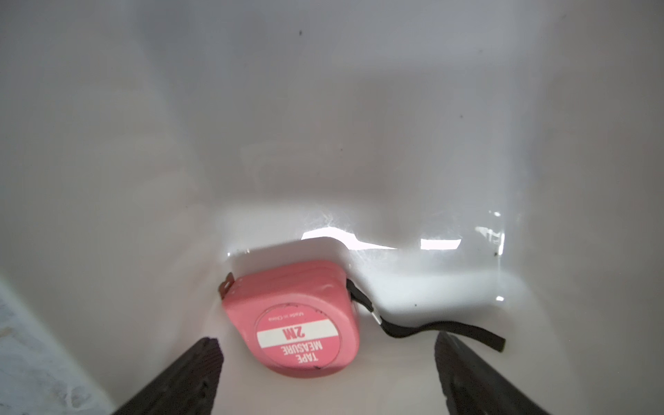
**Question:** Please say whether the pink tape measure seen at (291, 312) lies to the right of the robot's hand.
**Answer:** nope

